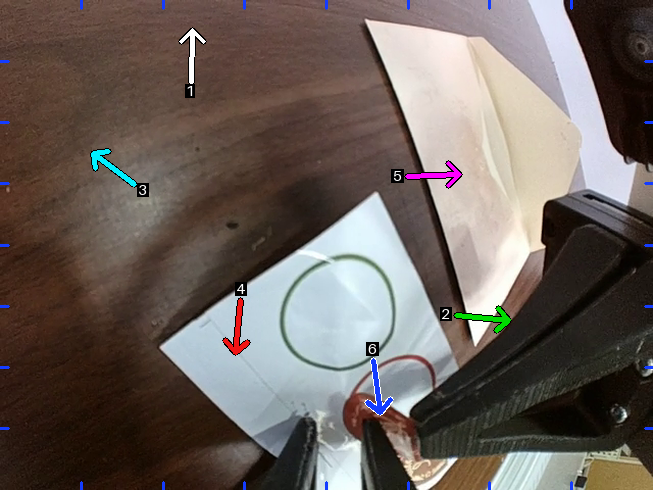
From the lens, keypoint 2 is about 0.198 meters away.
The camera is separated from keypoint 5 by 0.159 meters.
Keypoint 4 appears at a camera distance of 0.082 meters.
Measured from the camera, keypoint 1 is 0.077 meters away.
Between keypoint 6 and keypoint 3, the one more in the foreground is keypoint 3.
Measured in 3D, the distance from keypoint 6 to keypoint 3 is 0.103 meters.
